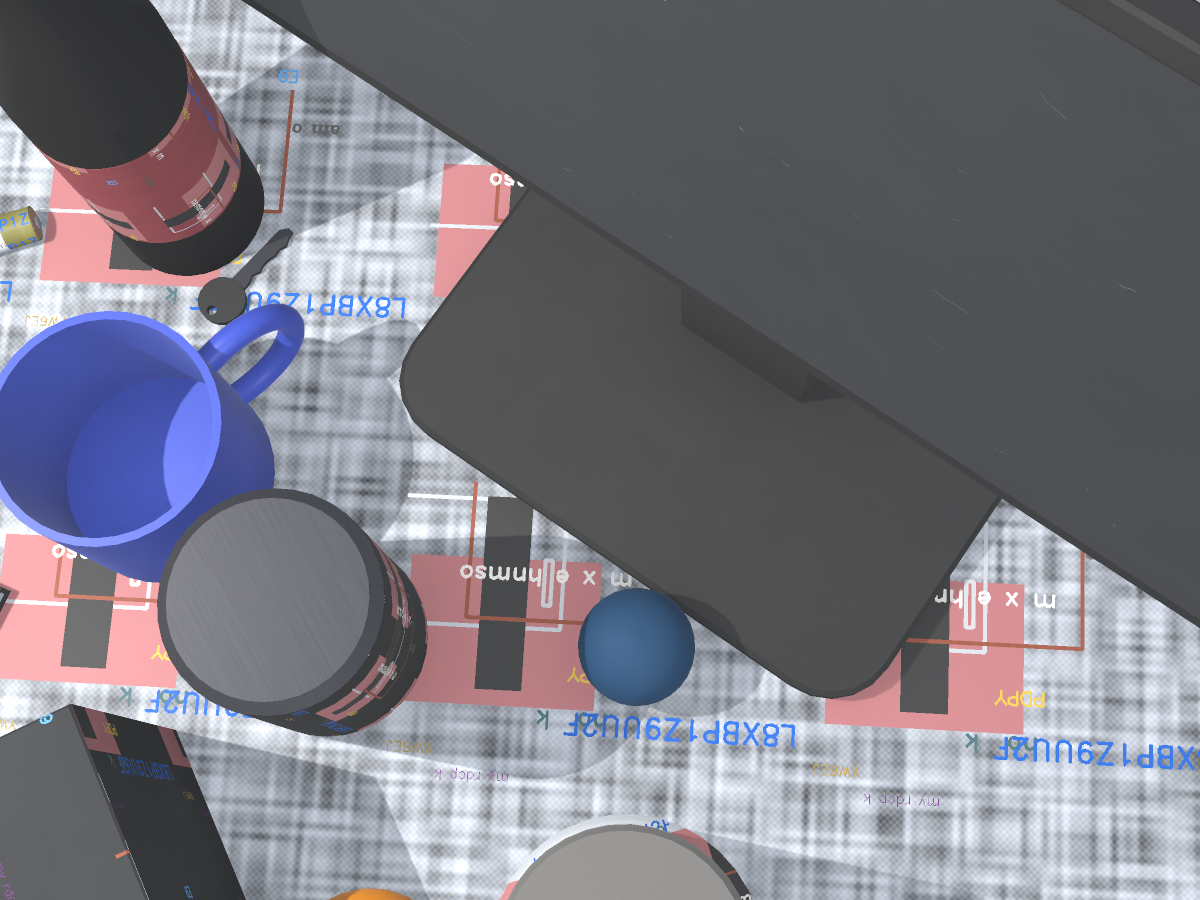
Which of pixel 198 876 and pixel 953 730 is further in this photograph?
pixel 953 730

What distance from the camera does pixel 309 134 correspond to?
0.733m

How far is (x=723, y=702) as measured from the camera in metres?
0.675

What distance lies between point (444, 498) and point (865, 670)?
17.3 centimetres

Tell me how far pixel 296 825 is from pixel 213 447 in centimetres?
15.1

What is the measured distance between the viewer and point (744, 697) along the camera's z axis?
2.215 ft

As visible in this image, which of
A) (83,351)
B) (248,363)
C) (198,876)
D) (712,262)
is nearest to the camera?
(712,262)

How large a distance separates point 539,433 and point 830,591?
12.5cm

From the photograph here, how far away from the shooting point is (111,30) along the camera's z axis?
56.6cm

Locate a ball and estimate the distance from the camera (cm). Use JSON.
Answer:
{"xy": [636, 646], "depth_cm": 63.8}

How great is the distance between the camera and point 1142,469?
1.591 ft

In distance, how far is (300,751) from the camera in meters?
0.678

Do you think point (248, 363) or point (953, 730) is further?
point (248, 363)

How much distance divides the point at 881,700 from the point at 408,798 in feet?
0.590

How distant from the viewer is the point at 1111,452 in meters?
0.488

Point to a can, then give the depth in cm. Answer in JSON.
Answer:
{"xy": [291, 614], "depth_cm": 57.8}

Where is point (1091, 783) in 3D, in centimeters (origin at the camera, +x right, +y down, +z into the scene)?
(18.0, 12.2, 66.2)

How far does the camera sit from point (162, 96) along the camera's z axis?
23.41 inches

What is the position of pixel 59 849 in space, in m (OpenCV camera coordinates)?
(-0.166, 0.122, 0.554)
